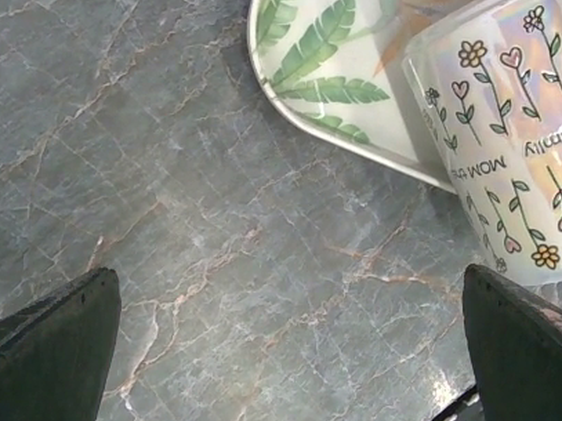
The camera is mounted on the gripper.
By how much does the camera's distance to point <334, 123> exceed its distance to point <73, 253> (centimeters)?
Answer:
4.7 cm.
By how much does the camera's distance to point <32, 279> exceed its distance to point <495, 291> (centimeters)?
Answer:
10.7 cm.
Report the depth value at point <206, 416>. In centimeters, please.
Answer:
26.5 cm.
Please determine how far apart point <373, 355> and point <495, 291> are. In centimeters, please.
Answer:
19.1 cm.
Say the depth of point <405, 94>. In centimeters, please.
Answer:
30.2 cm.
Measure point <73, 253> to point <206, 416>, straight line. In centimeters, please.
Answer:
9.3 cm.
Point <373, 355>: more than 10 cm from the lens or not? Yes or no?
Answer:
Yes.
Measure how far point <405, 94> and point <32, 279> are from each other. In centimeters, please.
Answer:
19.4 cm.
